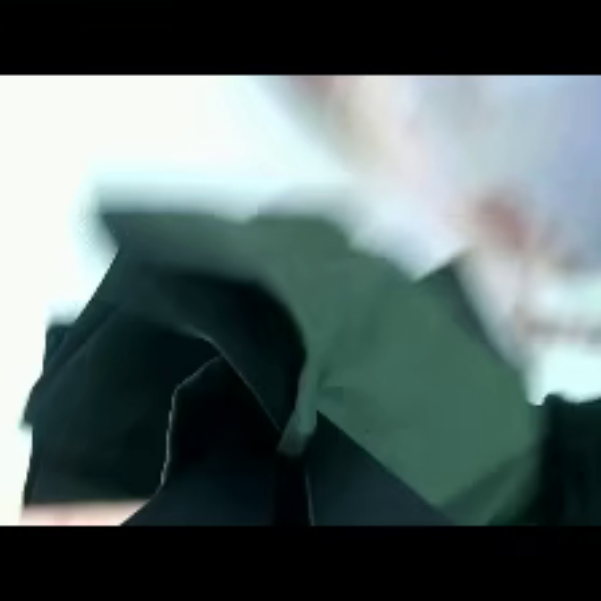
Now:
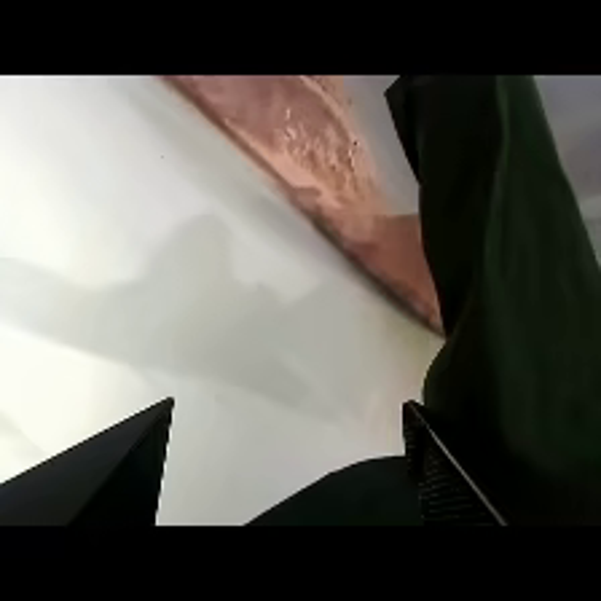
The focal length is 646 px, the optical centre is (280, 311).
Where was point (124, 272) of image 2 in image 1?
out of view
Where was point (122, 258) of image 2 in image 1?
out of view
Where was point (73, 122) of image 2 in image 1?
out of view
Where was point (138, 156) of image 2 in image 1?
out of view
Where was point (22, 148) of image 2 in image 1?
out of view
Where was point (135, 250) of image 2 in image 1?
out of view
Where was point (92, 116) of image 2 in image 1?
out of view
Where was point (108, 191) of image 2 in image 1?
out of view
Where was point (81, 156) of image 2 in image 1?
out of view
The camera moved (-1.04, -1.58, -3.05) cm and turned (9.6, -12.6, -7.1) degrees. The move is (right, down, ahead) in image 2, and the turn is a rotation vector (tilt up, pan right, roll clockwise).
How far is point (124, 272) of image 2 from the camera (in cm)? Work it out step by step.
Match in image 1: out of view, so can't triangulate
Estimated depth ≈ 26.3 cm
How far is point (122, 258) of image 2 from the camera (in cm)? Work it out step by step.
Match in image 1: out of view, so can't triangulate
Estimated depth ≈ 26.2 cm
